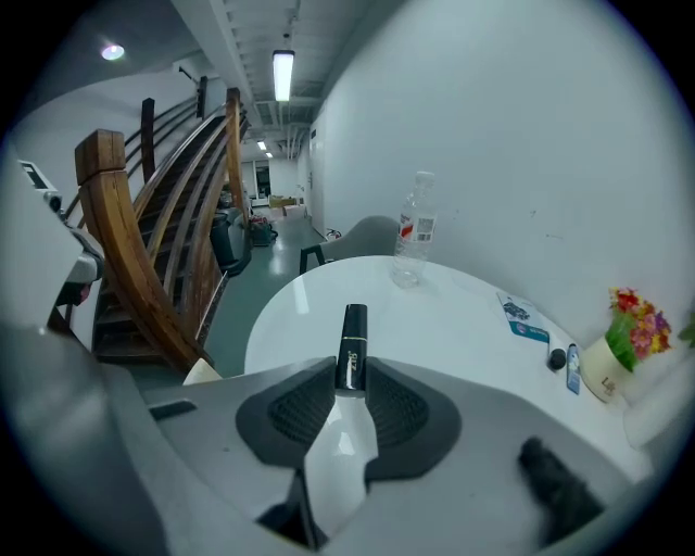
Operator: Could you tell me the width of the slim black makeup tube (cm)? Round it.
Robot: Roughly 2 centimetres
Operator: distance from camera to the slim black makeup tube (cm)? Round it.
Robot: Roughly 12 centimetres
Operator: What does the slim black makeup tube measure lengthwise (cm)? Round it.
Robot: Roughly 7 centimetres
